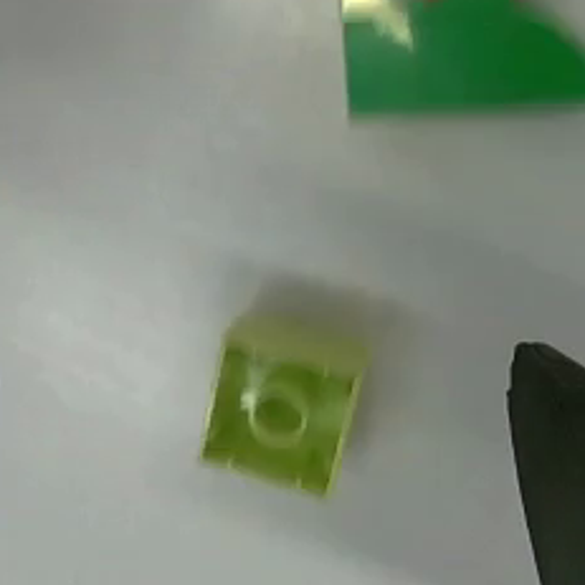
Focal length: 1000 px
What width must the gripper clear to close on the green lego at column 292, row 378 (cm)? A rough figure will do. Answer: 3 cm.
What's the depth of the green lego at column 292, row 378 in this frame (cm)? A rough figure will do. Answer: 22 cm.
